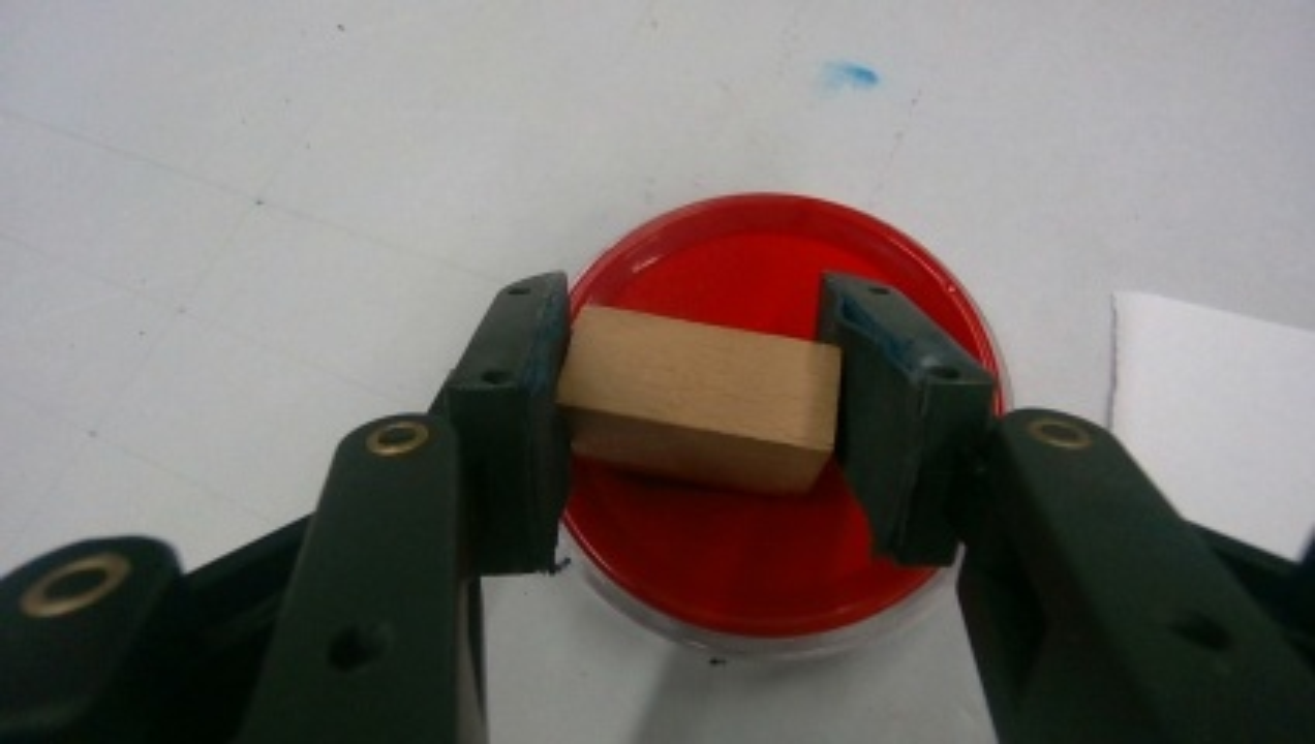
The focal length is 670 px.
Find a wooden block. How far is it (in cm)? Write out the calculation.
Location: (696, 401)
Endpoints: (563, 379), (832, 425)
Span in pixels = √((832 − 563)² + (425 − 379)²) = 273 px
Actual span ≈ 3.4 cm
Depth = focal length × actual span ÷ span in pixels = 670 × 3.4 ÷ 273 = 8.3 cm
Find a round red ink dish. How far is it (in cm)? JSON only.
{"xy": [745, 571], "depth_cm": 10.1}
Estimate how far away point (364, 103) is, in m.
0.162
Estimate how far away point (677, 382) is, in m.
0.083
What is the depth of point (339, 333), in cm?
14.0
